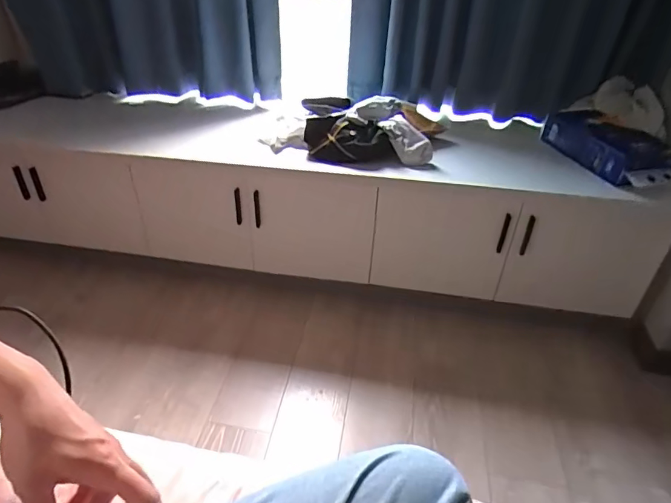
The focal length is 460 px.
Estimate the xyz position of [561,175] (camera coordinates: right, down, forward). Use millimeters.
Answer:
(570, -193, 1208)

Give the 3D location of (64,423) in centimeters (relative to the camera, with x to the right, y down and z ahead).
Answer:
(-20.6, 13.1, 33.4)

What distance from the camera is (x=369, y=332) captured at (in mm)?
1532

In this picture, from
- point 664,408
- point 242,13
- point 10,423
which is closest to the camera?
point 10,423

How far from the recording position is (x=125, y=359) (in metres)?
1.21

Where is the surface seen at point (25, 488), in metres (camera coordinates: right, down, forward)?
(-0.227, 0.173, 0.320)

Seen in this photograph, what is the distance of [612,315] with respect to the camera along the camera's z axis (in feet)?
4.57

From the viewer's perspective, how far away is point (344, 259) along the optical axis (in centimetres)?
149.9

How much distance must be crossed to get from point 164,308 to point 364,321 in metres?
0.71

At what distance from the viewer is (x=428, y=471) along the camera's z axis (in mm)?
425

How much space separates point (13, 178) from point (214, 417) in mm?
1149

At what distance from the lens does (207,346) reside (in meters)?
1.60

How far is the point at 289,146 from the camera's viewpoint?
1.37 meters

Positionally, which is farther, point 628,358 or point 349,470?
point 628,358

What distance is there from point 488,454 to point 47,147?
1575mm

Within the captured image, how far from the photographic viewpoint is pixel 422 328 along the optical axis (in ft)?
4.93

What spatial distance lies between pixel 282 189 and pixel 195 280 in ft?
1.65

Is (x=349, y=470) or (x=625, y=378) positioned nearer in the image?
(x=349, y=470)

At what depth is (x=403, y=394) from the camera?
47.86 inches

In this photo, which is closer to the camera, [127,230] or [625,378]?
[625,378]

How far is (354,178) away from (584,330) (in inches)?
32.21

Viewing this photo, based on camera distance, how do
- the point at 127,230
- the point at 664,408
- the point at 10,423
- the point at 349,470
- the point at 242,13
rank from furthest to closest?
the point at 242,13 → the point at 127,230 → the point at 664,408 → the point at 349,470 → the point at 10,423

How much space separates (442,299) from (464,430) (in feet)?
1.57
